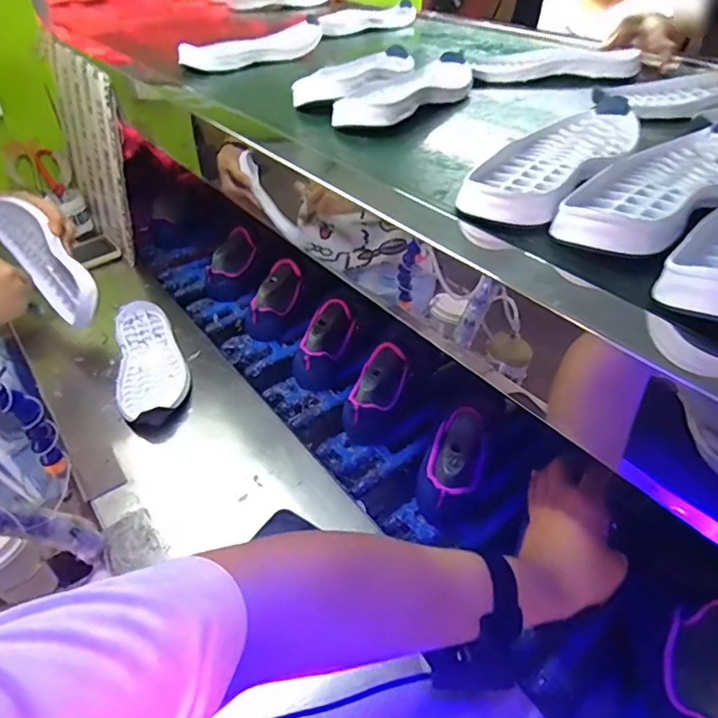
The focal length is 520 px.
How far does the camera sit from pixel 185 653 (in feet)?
0.836

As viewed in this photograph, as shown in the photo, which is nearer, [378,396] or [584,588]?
[584,588]

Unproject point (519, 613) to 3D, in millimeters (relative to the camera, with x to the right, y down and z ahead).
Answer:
(118, 187, 388)

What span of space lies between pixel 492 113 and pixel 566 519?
0.481 metres

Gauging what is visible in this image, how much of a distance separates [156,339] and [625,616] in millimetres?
743

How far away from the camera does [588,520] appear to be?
1.463 feet

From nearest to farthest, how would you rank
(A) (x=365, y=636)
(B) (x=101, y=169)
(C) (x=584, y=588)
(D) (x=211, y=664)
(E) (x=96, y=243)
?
(D) (x=211, y=664) → (A) (x=365, y=636) → (C) (x=584, y=588) → (B) (x=101, y=169) → (E) (x=96, y=243)

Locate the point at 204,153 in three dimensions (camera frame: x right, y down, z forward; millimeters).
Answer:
(-414, -550, 1401)

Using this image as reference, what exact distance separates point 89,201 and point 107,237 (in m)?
0.088

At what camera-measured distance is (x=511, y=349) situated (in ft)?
2.854

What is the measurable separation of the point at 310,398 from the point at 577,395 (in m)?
0.401

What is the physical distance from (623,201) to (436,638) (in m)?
0.351

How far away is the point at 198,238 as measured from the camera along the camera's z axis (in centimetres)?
121.0

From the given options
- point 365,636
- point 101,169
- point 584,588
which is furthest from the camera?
point 101,169

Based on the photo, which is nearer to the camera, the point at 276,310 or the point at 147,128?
the point at 276,310

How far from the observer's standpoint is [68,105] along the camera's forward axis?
1.083m

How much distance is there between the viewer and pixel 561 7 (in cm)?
146.4

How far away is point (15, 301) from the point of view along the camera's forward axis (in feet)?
2.211

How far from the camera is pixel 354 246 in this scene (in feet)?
4.030

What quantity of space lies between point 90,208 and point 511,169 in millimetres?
992

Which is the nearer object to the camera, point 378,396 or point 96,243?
point 378,396

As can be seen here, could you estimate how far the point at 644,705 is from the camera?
19.11 inches

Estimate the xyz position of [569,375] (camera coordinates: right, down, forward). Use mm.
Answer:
(209, 16, 521)
